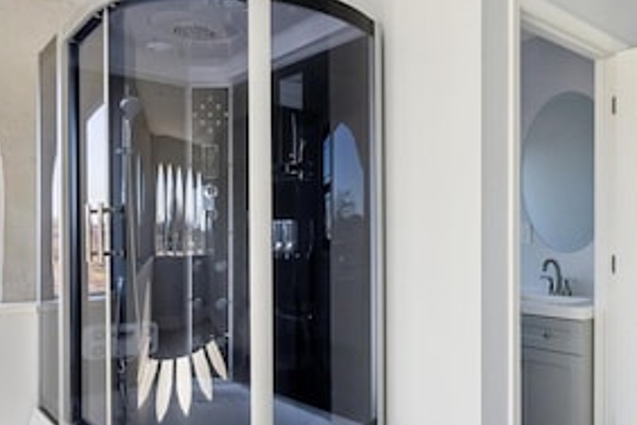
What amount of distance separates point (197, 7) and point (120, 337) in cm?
122

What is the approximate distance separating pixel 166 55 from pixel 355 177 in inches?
33.1

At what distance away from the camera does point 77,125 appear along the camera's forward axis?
2.72m

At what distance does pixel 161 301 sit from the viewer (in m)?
2.45

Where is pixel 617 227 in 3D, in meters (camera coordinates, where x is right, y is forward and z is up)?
(1.38, 2.59, -0.07)

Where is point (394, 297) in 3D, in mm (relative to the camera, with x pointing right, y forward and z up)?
(312, 2391, -339)

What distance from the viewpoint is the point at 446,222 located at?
215 centimetres

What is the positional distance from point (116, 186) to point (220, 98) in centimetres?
51

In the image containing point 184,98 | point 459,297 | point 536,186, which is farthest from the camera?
point 536,186

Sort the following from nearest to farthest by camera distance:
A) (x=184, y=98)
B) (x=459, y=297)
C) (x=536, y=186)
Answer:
(x=459, y=297) → (x=184, y=98) → (x=536, y=186)

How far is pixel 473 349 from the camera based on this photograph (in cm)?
202

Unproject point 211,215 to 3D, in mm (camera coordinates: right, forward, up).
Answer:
(-363, 2350, -19)

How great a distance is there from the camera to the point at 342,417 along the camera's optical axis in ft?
7.61

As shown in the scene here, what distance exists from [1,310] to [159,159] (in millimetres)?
1141

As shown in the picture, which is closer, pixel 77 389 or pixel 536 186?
pixel 77 389

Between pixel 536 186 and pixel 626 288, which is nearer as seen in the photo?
pixel 626 288

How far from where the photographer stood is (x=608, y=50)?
101 inches

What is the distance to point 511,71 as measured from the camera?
2133 mm

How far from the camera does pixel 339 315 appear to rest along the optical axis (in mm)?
2415

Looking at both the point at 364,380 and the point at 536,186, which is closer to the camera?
the point at 364,380

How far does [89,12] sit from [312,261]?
3.98ft

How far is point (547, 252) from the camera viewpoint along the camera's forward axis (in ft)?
11.3

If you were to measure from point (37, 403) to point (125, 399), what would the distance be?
0.88 m
